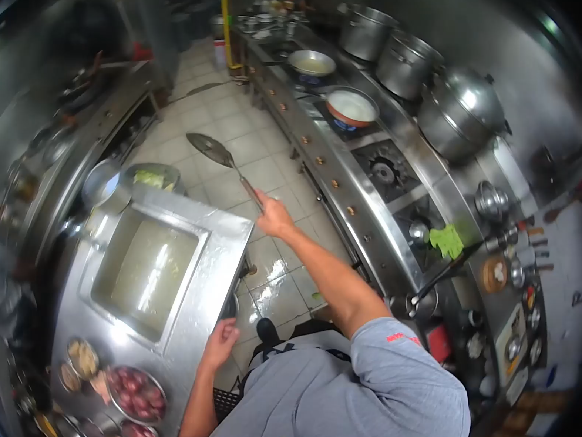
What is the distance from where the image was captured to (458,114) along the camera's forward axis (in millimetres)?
698

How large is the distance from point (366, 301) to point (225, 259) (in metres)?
0.47

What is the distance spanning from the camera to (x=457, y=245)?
35.81 inches

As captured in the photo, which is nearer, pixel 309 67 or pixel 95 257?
pixel 95 257

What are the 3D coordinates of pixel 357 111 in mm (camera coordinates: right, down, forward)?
(355, -550, 1053)

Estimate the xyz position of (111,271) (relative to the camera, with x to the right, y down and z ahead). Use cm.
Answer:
(-68.4, 20.6, 65.6)

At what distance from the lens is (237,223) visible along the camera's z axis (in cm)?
72.3

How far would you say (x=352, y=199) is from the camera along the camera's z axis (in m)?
1.08

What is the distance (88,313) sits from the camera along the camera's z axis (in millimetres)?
534

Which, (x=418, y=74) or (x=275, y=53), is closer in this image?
(x=418, y=74)

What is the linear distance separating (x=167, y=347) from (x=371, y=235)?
0.96 m

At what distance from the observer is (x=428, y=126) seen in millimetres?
881

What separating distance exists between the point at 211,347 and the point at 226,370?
3.193 feet

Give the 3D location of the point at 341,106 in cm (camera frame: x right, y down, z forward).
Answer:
(26.8, -57.1, 105.6)

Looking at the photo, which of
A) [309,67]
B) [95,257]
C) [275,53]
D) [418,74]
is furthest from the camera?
[275,53]

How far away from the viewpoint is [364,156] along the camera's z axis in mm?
1061

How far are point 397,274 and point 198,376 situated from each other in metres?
0.89

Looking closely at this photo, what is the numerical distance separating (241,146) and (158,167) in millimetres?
845

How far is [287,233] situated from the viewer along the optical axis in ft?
1.66

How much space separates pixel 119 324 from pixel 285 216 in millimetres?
692

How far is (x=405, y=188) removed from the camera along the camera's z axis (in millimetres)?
997

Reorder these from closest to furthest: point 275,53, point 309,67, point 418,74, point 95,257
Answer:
point 95,257 → point 418,74 → point 309,67 → point 275,53
